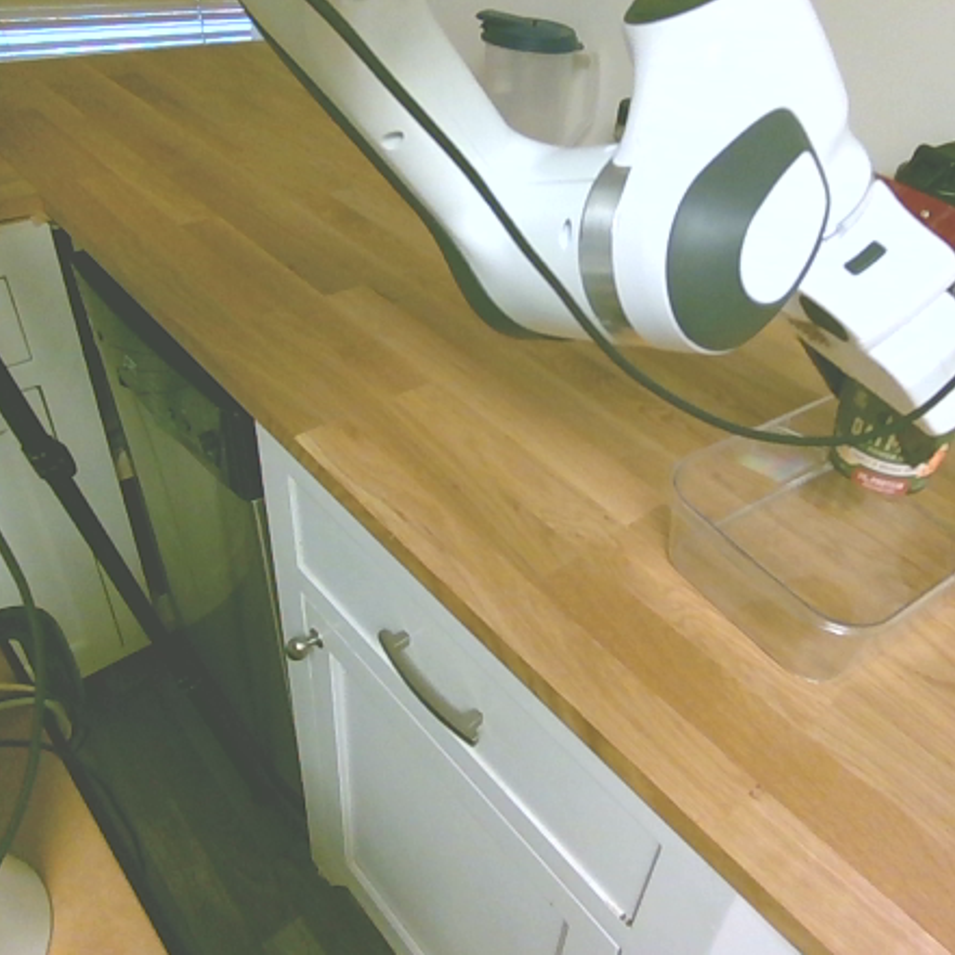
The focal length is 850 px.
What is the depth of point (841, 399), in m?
0.610
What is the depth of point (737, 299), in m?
0.349
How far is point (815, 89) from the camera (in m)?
0.376
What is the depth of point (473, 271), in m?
0.425
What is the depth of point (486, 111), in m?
0.396
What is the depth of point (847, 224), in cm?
42.2
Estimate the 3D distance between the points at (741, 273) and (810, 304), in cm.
10.3
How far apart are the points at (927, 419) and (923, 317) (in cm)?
5.6
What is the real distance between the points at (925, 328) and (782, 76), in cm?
14.5
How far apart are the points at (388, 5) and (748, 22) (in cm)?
14.8
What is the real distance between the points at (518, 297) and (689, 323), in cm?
9.7
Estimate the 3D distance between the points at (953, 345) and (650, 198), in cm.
18.6
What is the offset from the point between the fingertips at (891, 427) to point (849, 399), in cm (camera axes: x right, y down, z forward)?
-2.3, -2.0, 1.6
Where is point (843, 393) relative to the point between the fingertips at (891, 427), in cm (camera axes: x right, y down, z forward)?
-3.0, -2.5, 1.0
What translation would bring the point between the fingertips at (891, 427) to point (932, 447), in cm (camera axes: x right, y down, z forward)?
1.1, 1.3, -3.9
